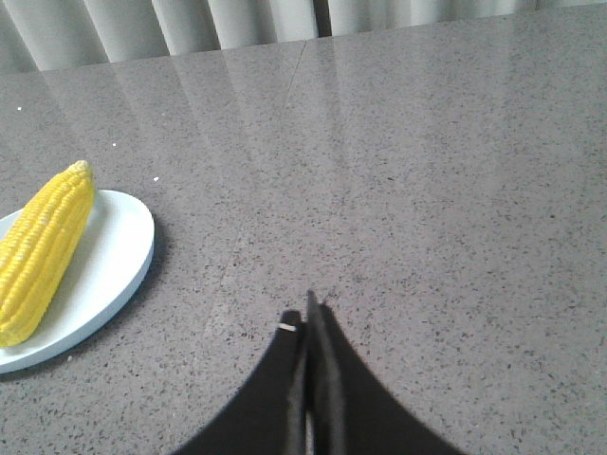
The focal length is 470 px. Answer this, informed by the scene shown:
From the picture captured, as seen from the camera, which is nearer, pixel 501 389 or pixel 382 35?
pixel 501 389

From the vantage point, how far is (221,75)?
648 millimetres

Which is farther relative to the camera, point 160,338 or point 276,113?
point 276,113

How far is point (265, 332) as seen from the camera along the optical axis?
302 mm

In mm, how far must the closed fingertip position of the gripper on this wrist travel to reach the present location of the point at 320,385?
33

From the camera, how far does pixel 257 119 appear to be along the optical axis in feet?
1.741

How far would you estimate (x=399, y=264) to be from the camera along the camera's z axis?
0.327m

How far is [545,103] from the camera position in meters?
0.452

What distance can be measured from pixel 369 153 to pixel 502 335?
21.7cm

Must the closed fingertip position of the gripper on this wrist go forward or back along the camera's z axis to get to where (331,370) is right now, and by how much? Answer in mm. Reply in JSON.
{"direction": "back", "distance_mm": 33}

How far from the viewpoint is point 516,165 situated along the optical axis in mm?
388

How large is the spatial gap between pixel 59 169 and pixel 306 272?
34.1cm

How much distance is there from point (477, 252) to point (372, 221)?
0.266 ft

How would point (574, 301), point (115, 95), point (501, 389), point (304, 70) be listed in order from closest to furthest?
point (501, 389), point (574, 301), point (304, 70), point (115, 95)

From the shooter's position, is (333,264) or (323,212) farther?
(323,212)

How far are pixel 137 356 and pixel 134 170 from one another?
0.241 metres

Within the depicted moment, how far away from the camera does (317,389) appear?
85 millimetres

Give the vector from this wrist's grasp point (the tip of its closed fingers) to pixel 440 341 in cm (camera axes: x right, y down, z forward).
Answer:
(7.9, 4.2, 15.9)

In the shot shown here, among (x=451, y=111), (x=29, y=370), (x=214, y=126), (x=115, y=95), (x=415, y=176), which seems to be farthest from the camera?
(x=115, y=95)

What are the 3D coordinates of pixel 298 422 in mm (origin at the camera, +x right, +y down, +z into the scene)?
(0, 30, 69)

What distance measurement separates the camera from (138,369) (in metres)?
0.298

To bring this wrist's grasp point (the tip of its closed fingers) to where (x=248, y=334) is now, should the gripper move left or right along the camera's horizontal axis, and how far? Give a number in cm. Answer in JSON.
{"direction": "left", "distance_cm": 3.7}

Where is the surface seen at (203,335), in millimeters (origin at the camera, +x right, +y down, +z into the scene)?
(-64, 78, 309)

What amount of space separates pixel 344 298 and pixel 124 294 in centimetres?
15.4

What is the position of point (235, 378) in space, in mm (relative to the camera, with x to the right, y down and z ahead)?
(-39, 97, 280)

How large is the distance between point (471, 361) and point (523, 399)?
31mm

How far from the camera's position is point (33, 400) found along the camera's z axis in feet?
0.963
